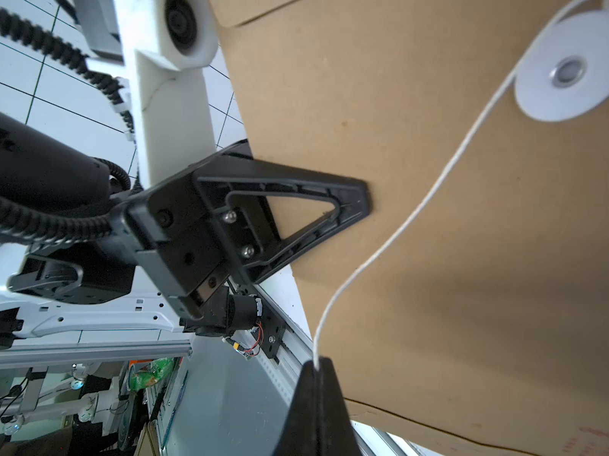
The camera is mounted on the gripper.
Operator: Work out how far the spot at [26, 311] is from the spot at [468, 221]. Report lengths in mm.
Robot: The vector from the spot at [26, 311] to the spot at [468, 221] has a length of 481 mm.
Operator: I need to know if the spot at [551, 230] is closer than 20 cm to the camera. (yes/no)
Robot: Yes.
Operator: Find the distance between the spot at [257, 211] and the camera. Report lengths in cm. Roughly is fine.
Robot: Along the camera's viewing axis, the spot at [257, 211] is 14 cm out.
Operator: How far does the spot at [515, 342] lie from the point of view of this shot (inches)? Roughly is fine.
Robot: From the lens, the spot at [515, 342] is about 5 in away.
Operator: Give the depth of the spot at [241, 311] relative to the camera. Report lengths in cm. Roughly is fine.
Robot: The z-distance from the camera to the spot at [241, 311] is 46 cm.
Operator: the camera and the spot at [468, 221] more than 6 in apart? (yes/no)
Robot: No.
